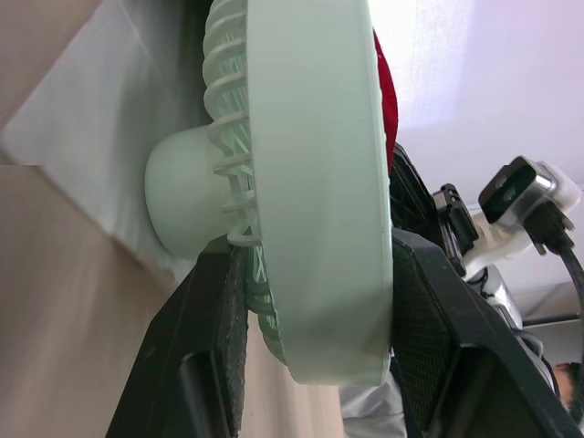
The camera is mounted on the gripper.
<question>In terms of distance to the camera, which is greater: the surface at [95, 307] or the surface at [542, 172]?</question>
<answer>surface at [542, 172]</answer>
<question>In terms of distance to the camera, which is greater: the surface at [151, 88] or the surface at [286, 243]?</question>
<answer>surface at [151, 88]</answer>
<question>In terms of distance to the camera, which is greater: the surface at [328, 294] or the surface at [549, 224]?</question>
<answer>surface at [549, 224]</answer>
<question>In this picture, how far from the camera is the surface at [360, 48], in centimeters? Just the number.</question>
<answer>6.4</answer>
